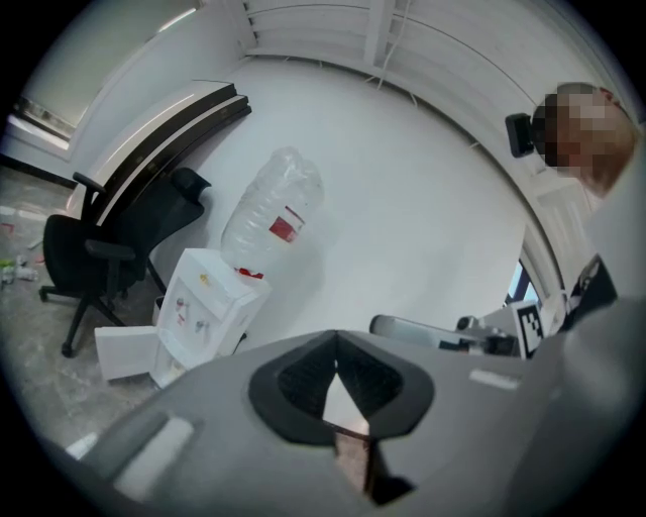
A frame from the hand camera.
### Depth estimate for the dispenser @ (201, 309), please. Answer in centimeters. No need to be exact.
approx. 42cm

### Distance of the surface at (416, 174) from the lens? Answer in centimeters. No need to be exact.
approx. 89cm

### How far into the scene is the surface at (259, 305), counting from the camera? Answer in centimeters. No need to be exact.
approx. 62cm

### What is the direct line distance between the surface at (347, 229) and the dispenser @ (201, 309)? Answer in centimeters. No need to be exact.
approx. 79cm

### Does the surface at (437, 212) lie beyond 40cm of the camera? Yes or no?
yes

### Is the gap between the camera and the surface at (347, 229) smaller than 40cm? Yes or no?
no

